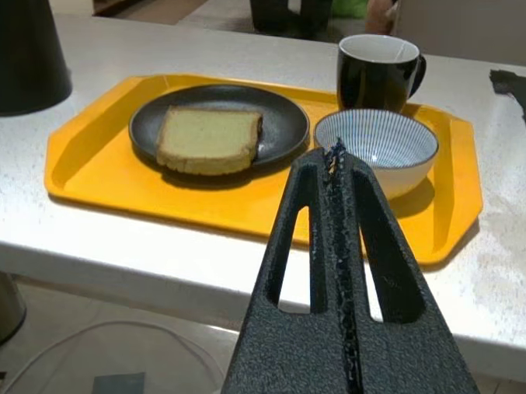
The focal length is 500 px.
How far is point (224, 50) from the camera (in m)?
0.814
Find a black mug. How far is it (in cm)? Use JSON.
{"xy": [380, 61], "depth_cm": 57.3}
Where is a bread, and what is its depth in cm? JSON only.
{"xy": [207, 138], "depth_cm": 52.8}
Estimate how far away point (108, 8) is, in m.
3.527
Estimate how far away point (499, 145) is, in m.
0.585
